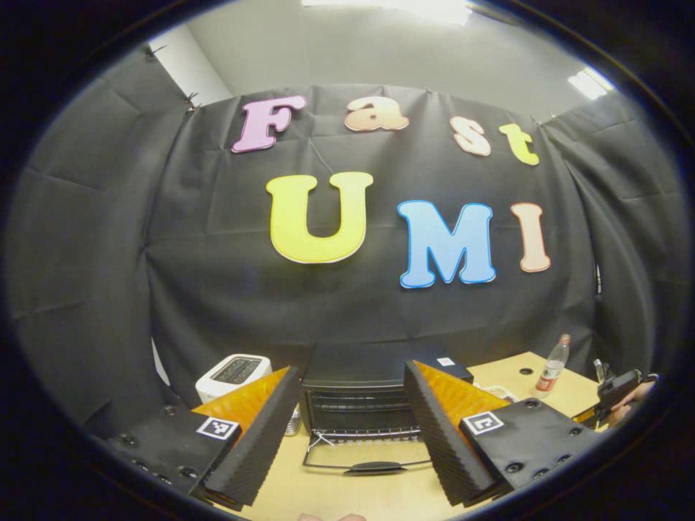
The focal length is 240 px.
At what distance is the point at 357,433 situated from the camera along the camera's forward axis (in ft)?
1.263

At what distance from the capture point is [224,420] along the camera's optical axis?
0.066 meters

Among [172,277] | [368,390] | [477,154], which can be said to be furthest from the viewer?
[477,154]

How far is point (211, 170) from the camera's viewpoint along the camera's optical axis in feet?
2.360

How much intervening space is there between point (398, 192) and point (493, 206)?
0.375m

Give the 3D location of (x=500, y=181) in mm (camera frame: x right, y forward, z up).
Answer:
(608, 723, 361)

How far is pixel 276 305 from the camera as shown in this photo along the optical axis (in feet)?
2.298

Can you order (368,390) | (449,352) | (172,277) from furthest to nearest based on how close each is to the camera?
(172,277)
(449,352)
(368,390)

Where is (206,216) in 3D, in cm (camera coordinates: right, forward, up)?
(-50.0, 70.1, 18.0)

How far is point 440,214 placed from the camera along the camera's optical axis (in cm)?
71.9

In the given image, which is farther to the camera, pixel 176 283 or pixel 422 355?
pixel 176 283

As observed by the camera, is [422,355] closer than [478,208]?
Yes

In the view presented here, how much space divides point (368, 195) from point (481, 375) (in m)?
0.813

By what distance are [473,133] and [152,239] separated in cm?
137.3

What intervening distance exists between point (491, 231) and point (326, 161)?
64.7cm

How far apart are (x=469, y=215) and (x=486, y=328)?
467 millimetres

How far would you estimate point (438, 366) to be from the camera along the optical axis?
0.434 meters

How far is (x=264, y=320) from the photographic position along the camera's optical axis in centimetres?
69.9

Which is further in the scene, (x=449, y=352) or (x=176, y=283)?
(x=176, y=283)

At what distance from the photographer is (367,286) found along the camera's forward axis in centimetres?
70.8

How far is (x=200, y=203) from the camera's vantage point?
701mm

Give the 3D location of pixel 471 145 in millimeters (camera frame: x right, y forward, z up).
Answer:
(506, 734, 537)

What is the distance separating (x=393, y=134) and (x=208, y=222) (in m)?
0.760
